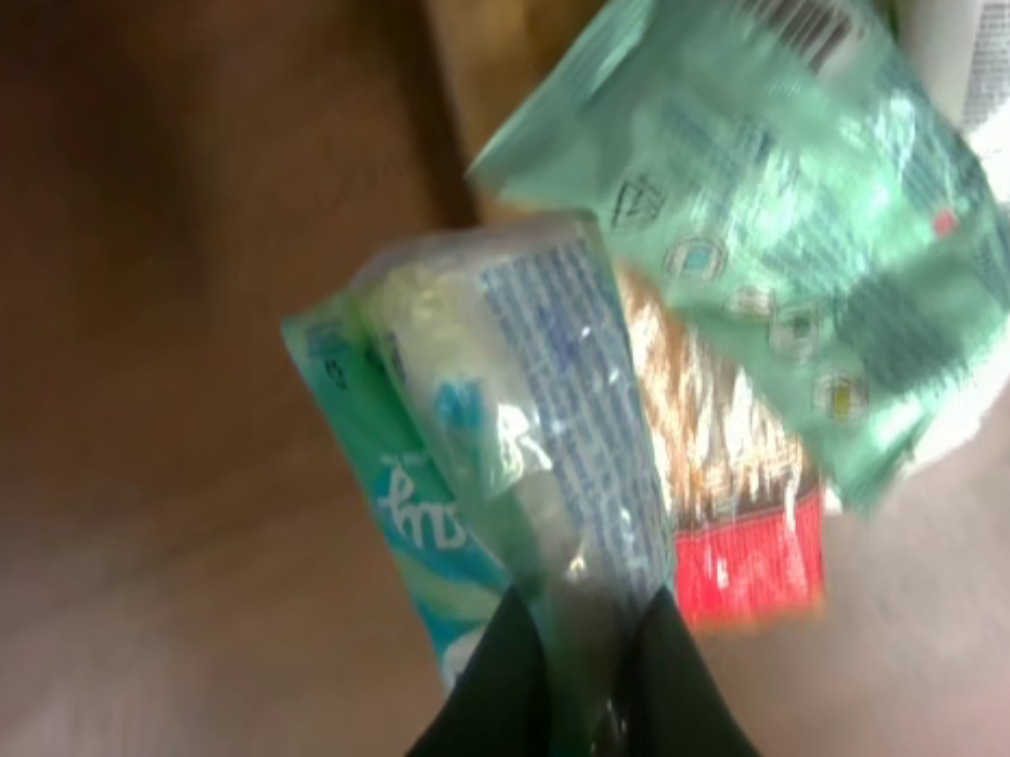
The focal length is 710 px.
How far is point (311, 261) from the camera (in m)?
0.193
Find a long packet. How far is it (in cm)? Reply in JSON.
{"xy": [729, 107], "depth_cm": 13.6}
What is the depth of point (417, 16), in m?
0.174
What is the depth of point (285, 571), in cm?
23.1
